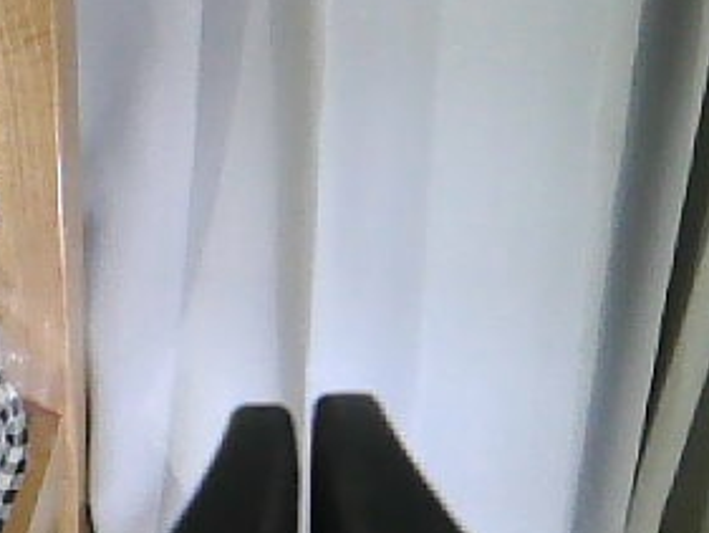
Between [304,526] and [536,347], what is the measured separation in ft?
2.981

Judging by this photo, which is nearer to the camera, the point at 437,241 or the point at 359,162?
the point at 359,162

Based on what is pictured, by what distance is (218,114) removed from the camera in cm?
93.1

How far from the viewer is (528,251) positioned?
0.966m

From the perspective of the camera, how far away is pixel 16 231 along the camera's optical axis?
0.845 meters

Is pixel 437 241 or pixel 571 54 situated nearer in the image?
pixel 571 54

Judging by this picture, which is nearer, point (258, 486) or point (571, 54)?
point (258, 486)

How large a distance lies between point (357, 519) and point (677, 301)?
1083mm

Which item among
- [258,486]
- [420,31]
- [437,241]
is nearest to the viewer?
[258,486]

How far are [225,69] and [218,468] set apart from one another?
836 millimetres

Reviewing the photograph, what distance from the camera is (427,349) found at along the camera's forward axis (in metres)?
1.003

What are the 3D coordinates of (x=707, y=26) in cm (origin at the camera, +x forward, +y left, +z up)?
(97.4, -27.3, 18.6)

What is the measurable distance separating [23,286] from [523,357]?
393 millimetres

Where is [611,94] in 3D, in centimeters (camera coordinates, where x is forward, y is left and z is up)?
(90.9, -18.6, 12.4)

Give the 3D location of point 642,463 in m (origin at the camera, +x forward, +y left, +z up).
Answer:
(1.233, -0.274, -0.187)

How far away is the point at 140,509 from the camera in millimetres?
1018

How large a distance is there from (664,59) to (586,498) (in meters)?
0.461

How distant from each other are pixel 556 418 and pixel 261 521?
3.141 feet

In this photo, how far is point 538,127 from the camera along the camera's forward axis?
0.921 m

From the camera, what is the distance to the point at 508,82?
905mm

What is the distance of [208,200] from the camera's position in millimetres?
955

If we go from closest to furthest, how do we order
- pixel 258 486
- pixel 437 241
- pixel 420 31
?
pixel 258 486, pixel 420 31, pixel 437 241

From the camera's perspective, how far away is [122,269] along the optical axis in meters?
0.961
